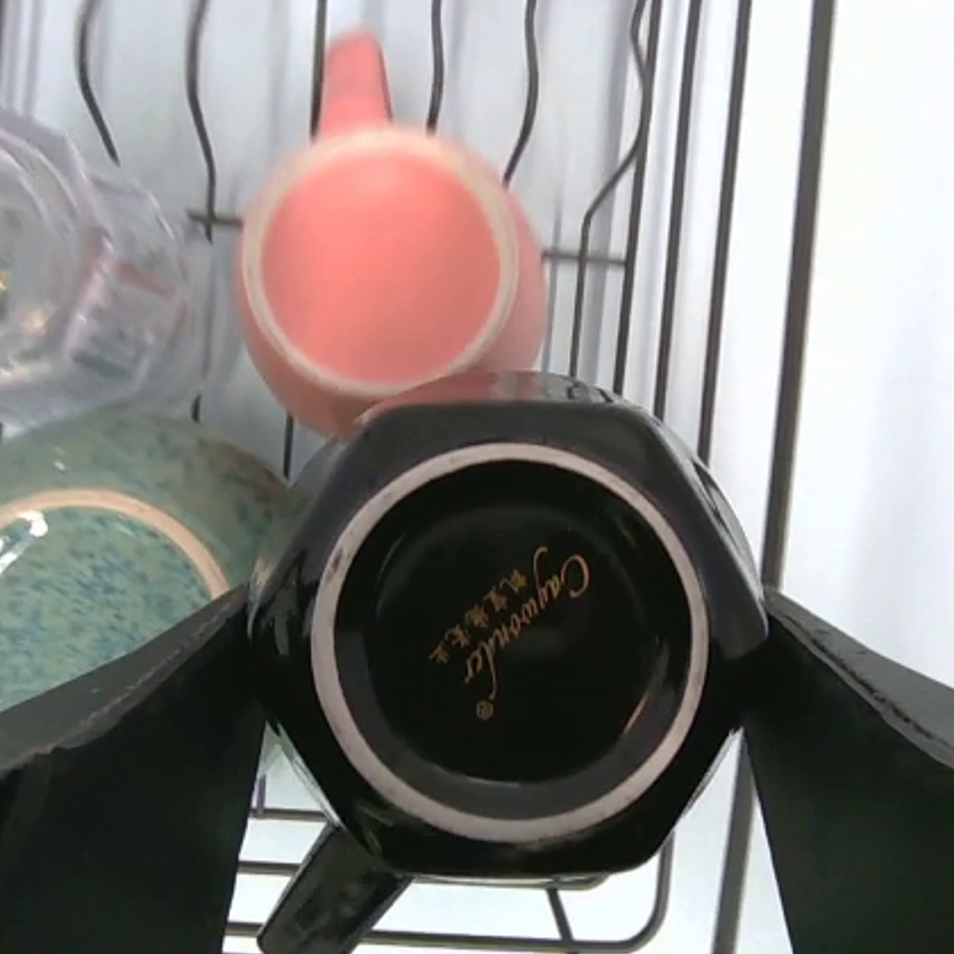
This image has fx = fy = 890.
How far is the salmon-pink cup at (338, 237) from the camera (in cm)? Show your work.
Real span ≈ 5.9 cm
Edges: (236, 274), (499, 179)
Span in pixels = √((499 - 236)² + (274 - 179)²) = 280 px
Distance = focal length × real span / span in pixels = 890 × 5.9 / 280 = 18.8 cm
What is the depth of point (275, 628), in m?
0.112
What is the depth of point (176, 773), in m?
0.101
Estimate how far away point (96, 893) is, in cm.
8.3
